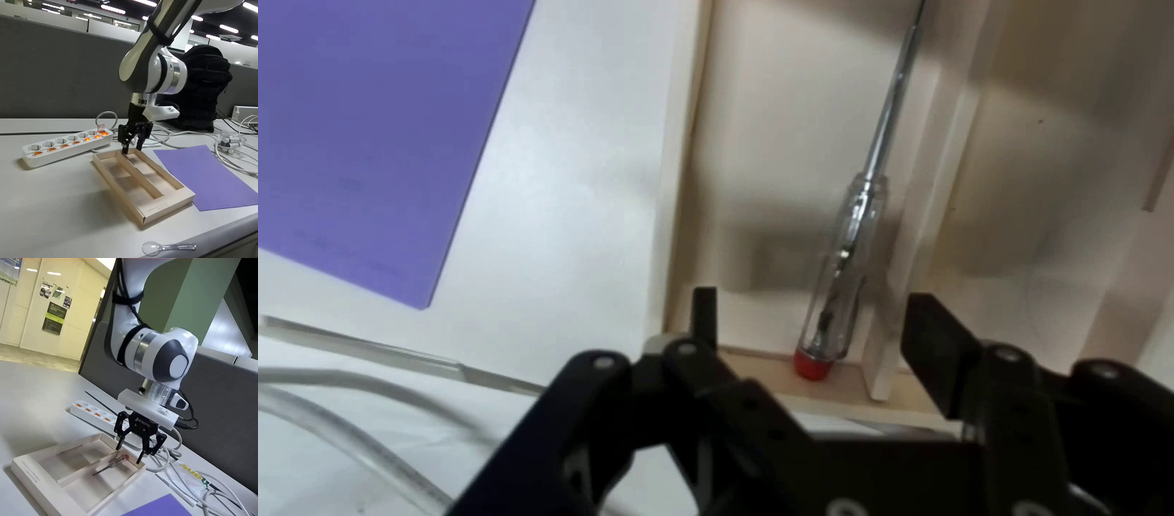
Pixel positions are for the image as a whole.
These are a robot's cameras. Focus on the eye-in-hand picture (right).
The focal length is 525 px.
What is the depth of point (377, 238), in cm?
19.5
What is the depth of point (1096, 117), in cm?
18.7
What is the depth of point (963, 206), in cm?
19.7
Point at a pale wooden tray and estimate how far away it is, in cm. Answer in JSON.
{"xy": [672, 214], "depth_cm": 18.1}
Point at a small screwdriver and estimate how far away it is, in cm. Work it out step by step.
Pixel: (852, 244)
Endpoints: (812, 380), (918, 37)
Size in pixels = √((918 − 812)² + (380 − 37)²) = 359 px
Real size ≈ 13.0 cm
Depth = focal length × real size ÷ size in pixels = 525 × 13.0 ÷ 359 = 19.0 cm
